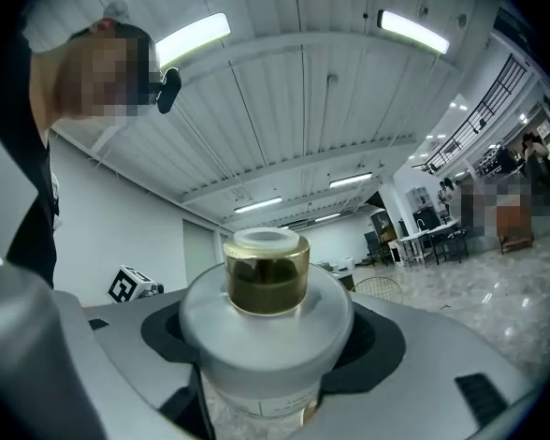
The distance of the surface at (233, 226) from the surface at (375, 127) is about 5.2 m.
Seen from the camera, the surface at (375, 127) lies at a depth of 2.1 m.
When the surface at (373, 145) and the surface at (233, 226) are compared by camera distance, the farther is the surface at (233, 226).
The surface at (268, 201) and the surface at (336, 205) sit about 3.7 m from each other.
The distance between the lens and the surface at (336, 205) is 5.8 m.
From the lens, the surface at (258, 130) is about 1.9 m away.
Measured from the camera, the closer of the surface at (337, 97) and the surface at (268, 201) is the surface at (337, 97).
